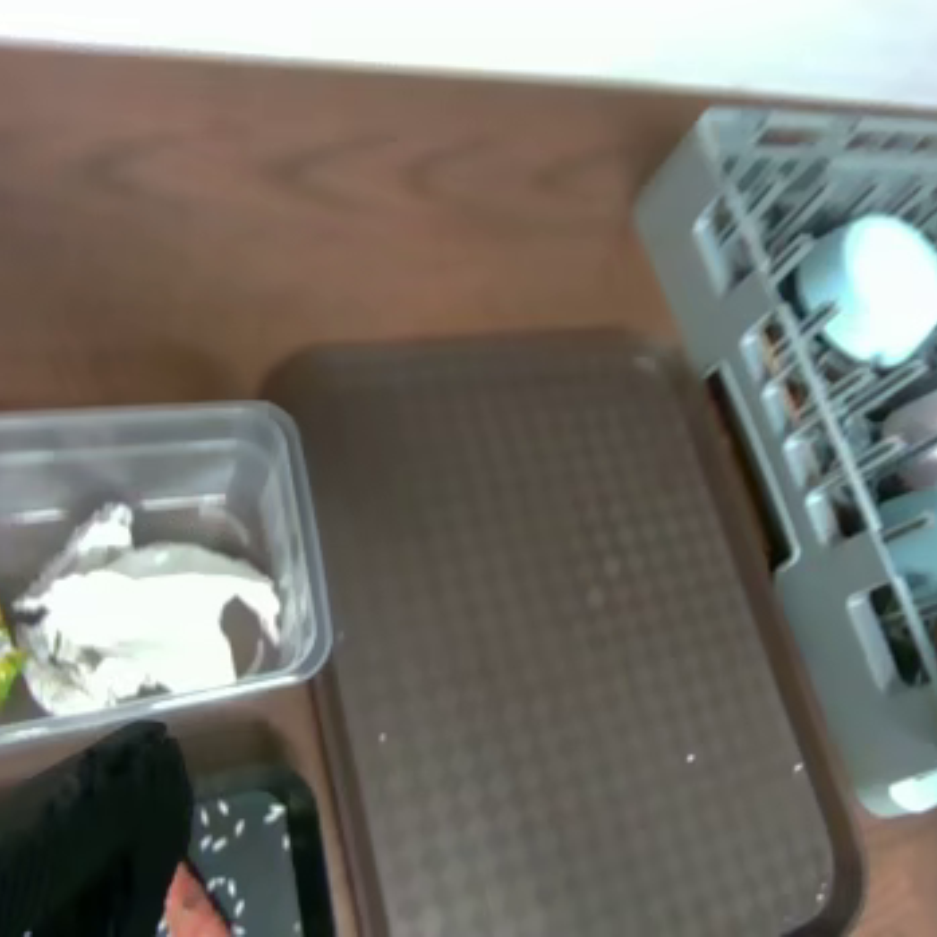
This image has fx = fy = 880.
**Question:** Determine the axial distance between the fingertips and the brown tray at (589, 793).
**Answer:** 0.290 metres.

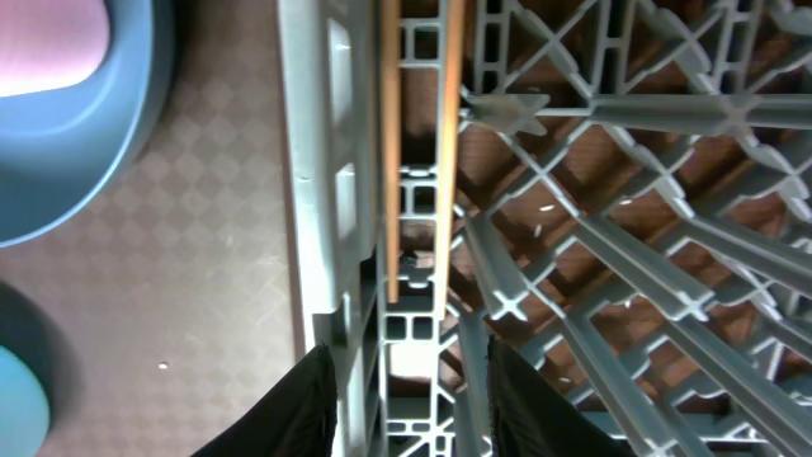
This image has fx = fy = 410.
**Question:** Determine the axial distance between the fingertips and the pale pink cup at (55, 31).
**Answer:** 0.090 metres.

